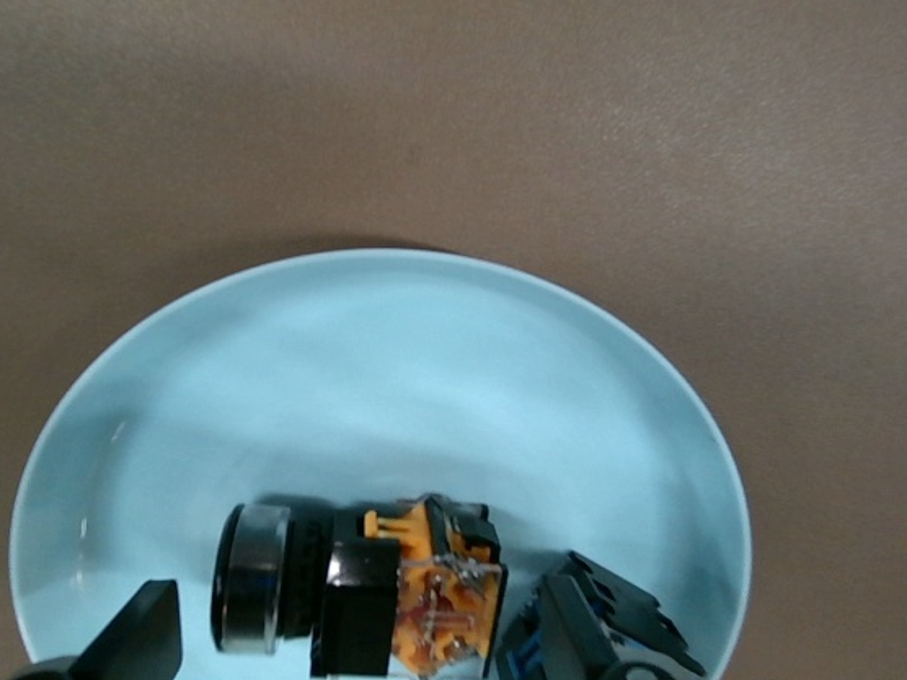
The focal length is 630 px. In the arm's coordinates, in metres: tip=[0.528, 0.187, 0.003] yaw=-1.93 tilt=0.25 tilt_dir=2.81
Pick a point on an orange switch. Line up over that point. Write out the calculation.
Orange switch: at (362, 589)
Spot straight below the gripper: (363, 591)
Gap right in the picture: about 0.000 m
Gap up in the picture: about 0.013 m
Picture right, in the arm's axes = (cos(yaw), sin(yaw)) = (cos(-1.93), sin(-1.93)) = (-0.352, -0.936)
Picture up, in the arm's axes = (-sin(yaw), cos(yaw)) = (0.936, -0.352)
Move = gap right * picture right + gap up * picture up = 0.000 * (-0.352, -0.936) + 0.013 * (0.936, -0.352) = (0.012, -0.005) m
Goal = tip + move = (0.528, 0.187) + (0.012, -0.005) = (0.540, 0.182) m
Length of the move = sqrt(0.012^2 + (-0.005)^2) = 0.013 m
Already lined up (within 0.02 m)? 0.013 < 0.02, so yes
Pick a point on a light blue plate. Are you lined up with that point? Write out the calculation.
Light blue plate: at (366, 361)
Spot straight below the gripper: (363, 591)
Gap right in the picture: about 0.001 m
Gap up in the picture: about 0.059 m
Picture right, in the arm's axes = (cos(yaw), sin(yaw)) = (cos(-1.93), sin(-1.93)) = (-0.352, -0.936)
Picture up, in the arm's axes = (-sin(yaw), cos(yaw)) = (0.936, -0.352)
Move = gap right * picture right + gap up * picture up = 0.001 * (-0.352, -0.936) + 0.059 * (0.936, -0.352) = (0.055, -0.022) m
Goal = tip + move = (0.528, 0.187) + (0.055, -0.022) = (0.583, 0.165) m
Length of the move = sqrt(0.055^2 + (-0.022)^2) = 0.059 m
Lined up (within 0.02 m)? 0.059 >= 0.02, so no
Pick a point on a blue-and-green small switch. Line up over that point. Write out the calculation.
Blue-and-green small switch: at (646, 620)
Spot straight below the gripper: (363, 591)
Gap right in the picture: about 0.073 m
Gap up in the picture: about -0.008 m
Picture right, in the arm's axes = (cos(yaw), sin(yaw)) = (cos(-1.93), sin(-1.93)) = (-0.352, -0.936)
Picture up, in the arm's axes = (-sin(yaw), cos(yaw)) = (0.936, -0.352)
Move = gap right * picture right + gap up * picture up = 0.073 * (-0.352, -0.936) + (-0.008) * (0.936, -0.352) = (-0.033, -0.066) m
Goal = tip + move = (0.528, 0.187) + (-0.033, -0.066) = (0.495, 0.121) m
Length of the move = sqrt((-0.033)^2 + (-0.066)^2) = 0.074 m
Already lined up (within 0.02 m)? 0.074 >= 0.02, so no
